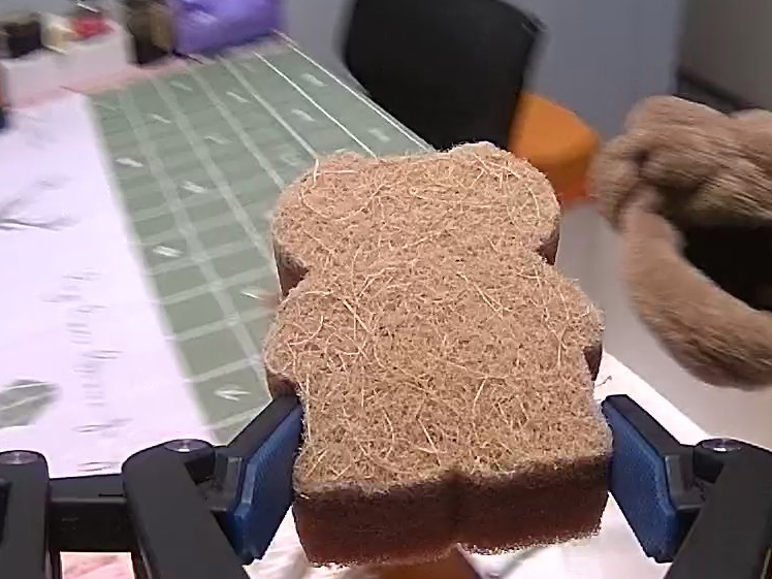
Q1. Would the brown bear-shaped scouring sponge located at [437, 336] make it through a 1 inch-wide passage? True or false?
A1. False.

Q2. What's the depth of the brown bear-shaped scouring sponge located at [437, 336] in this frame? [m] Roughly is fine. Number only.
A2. 0.16

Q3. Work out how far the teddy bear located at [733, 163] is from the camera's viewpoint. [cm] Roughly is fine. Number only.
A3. 21

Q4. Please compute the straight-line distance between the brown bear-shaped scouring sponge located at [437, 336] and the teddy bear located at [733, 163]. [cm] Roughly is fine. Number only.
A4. 11

